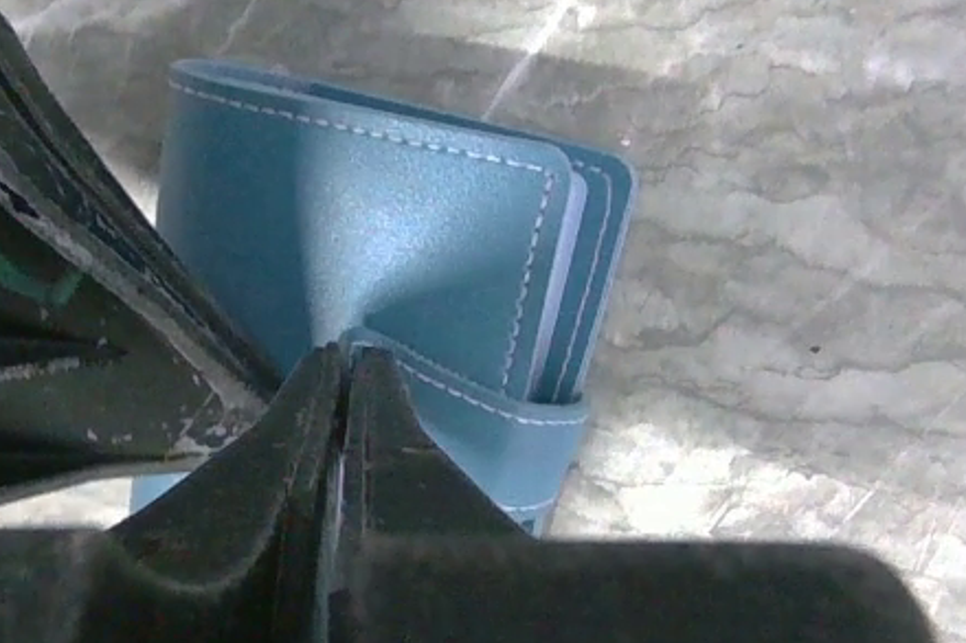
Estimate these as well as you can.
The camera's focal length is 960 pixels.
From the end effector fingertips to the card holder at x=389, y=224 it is 2 cm.
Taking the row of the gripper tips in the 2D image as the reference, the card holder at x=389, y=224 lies above it.
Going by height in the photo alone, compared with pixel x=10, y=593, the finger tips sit higher.
